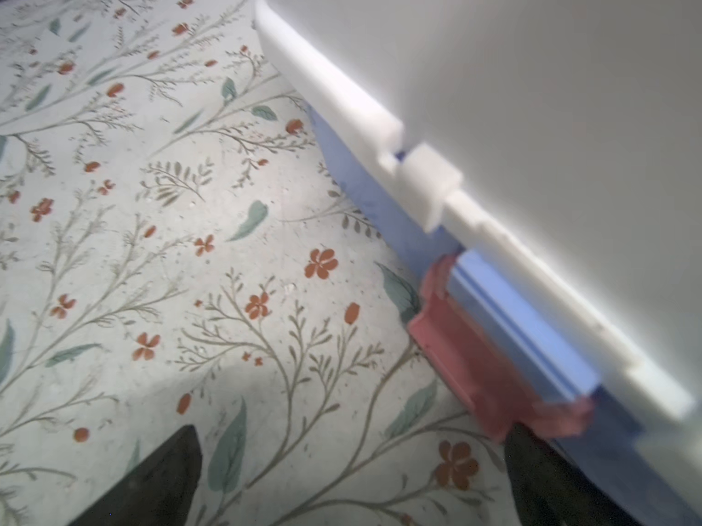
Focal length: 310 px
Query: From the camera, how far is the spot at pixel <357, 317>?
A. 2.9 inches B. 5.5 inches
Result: B
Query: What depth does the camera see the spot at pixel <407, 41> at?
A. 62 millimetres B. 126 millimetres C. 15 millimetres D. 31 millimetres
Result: A
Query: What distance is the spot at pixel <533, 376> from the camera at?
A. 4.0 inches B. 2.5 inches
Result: B
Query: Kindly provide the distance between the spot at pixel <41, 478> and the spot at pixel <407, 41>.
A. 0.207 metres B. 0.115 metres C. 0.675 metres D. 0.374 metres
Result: A
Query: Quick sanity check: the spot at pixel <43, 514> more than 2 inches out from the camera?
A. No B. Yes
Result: B
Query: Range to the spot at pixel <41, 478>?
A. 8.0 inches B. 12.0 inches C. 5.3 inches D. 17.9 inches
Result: C
